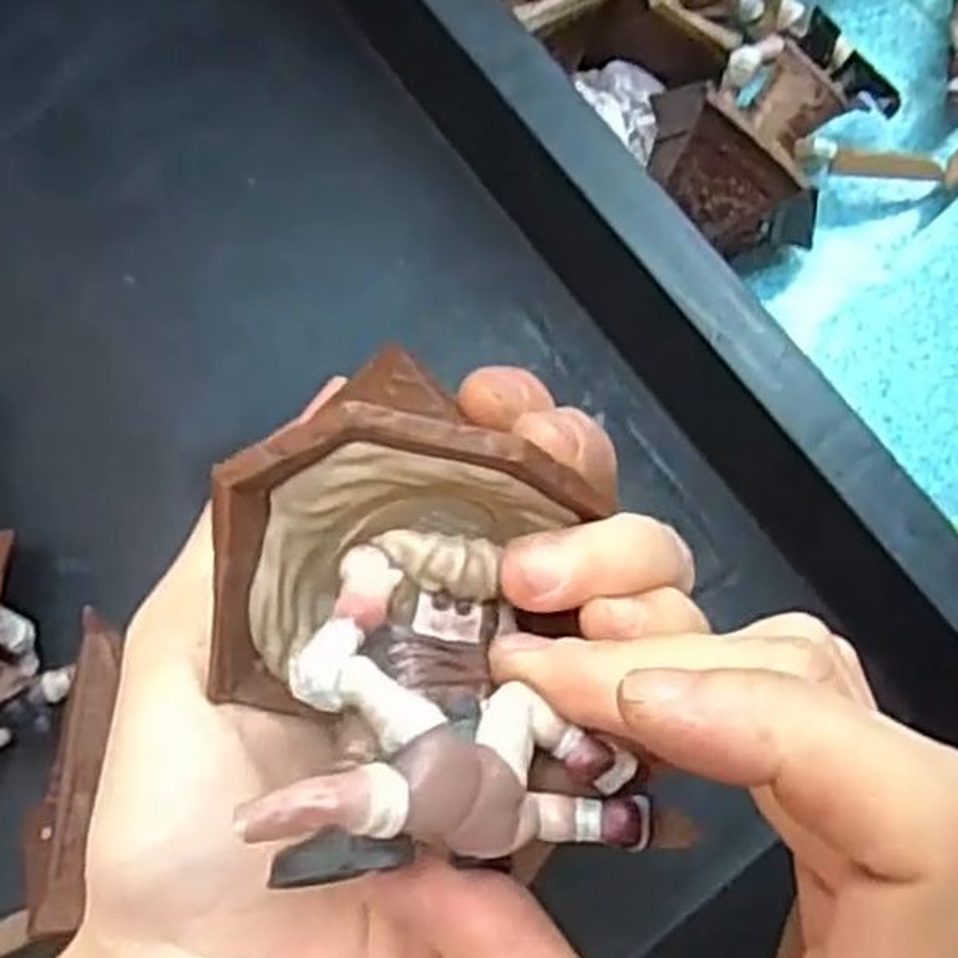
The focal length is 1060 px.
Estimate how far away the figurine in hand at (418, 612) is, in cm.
15.8
